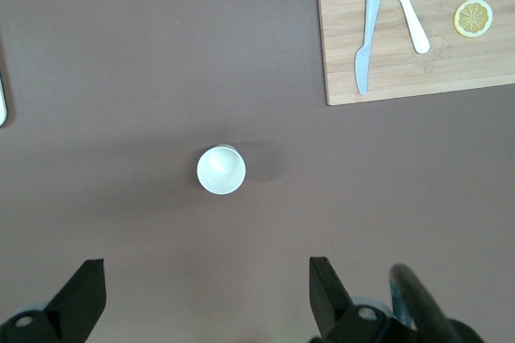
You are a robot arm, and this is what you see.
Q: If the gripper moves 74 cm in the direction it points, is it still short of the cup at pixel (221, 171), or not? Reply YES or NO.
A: NO
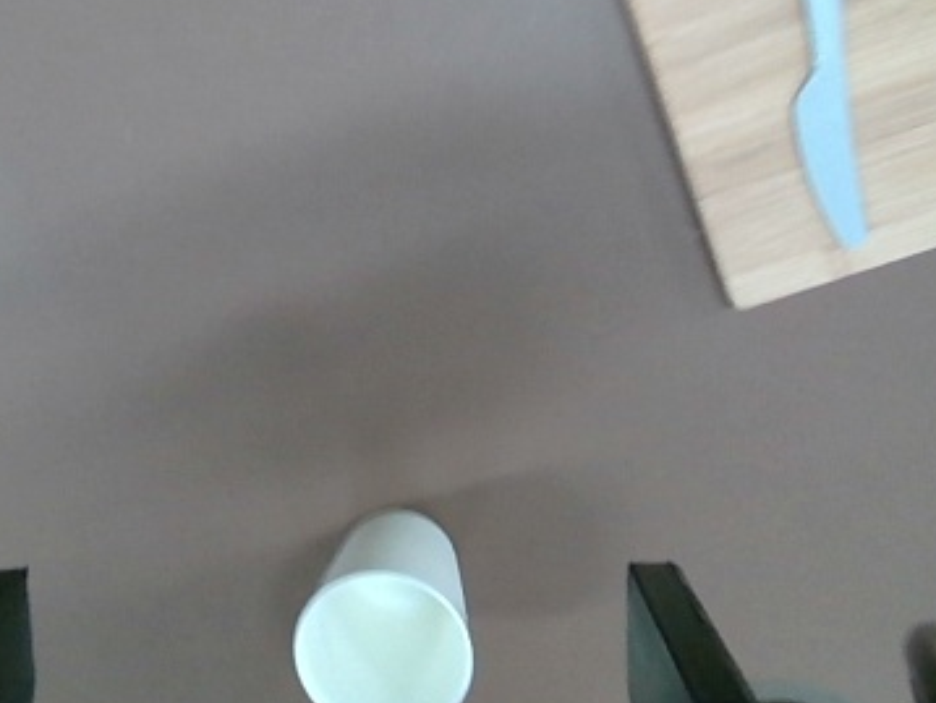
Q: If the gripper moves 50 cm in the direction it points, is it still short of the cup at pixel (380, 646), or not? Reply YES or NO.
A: NO
